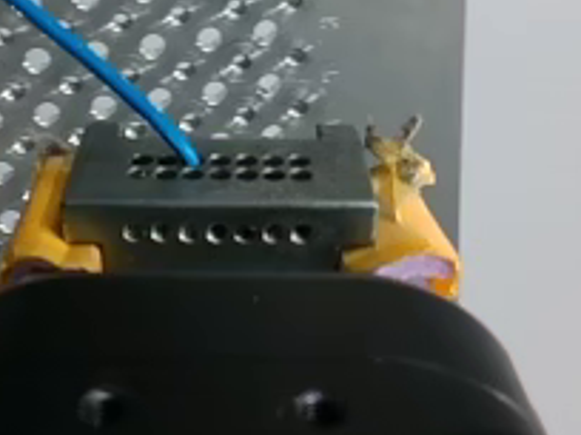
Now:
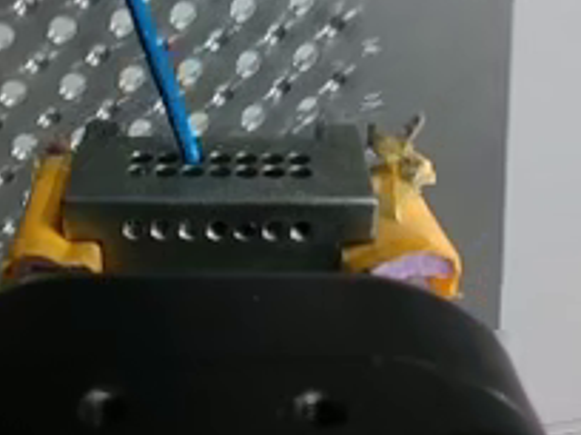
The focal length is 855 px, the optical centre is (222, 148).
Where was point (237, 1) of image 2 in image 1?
[204, 36]
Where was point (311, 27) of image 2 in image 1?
[274, 60]
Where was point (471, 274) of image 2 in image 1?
hidden
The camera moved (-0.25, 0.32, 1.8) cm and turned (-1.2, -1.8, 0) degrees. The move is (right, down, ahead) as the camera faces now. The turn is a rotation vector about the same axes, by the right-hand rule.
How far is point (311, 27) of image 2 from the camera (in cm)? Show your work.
Match in image 1: (274, 60)
Lens distortion: small
Without the rotation = (274, 60) rotated by (1.2, 1.8, 0) degrees = (301, 42)
Parallax in y = 42 - 27 = 15 px
Pixels from centre = 42 - 148 = -106 px
Depth = (focal length × move down - pixels from centre × move ahead) / parallax = (855 × 0.32 - (-106) × 1.8) / 15 = (273.6 - (-190.8)) / 15 = 464.4 / 15 = 31.0 cm
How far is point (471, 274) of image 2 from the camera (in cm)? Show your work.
Match in image 1: hidden, so can't triangulate
Depth ≈ 37.3 cm
